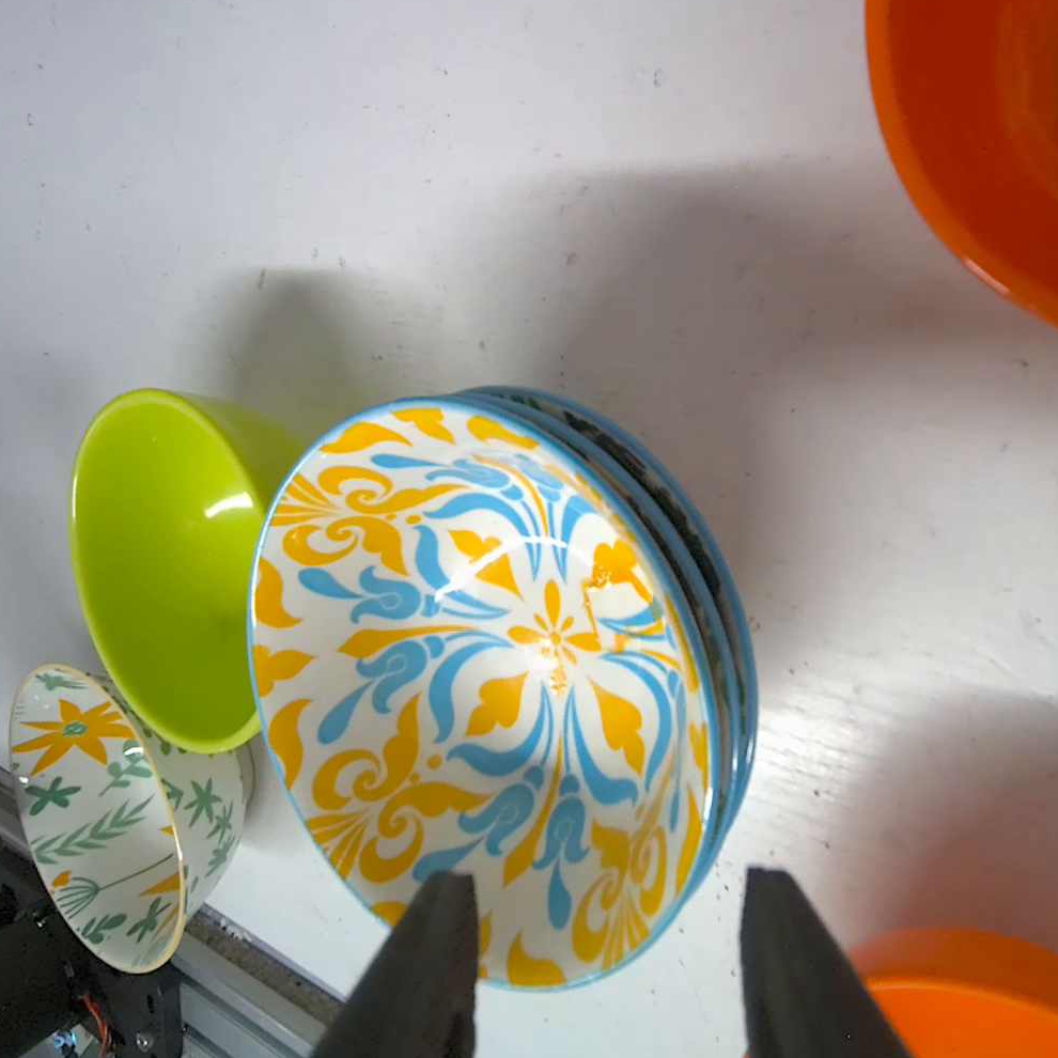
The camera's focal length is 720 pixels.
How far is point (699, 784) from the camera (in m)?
0.127
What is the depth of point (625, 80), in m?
0.195
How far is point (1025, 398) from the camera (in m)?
0.163
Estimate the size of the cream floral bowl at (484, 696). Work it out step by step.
True size: about 11.4 cm
Opposite edges: (336, 430), (635, 953)
Size in pixels = sqrt((635 - 336)^2 + (953 - 430)^2) = 602 px
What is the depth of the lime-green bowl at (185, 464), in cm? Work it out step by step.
True size: about 11.0 cm
Opposite edges: (149, 725), (196, 396)
Size in pixels = sqrt((196 - 149)^2 + (725 - 396)^2) = 332 px
Distance = focal length * true size / size in pixels = 720 * 11.0 / 332 = 23.9 cm
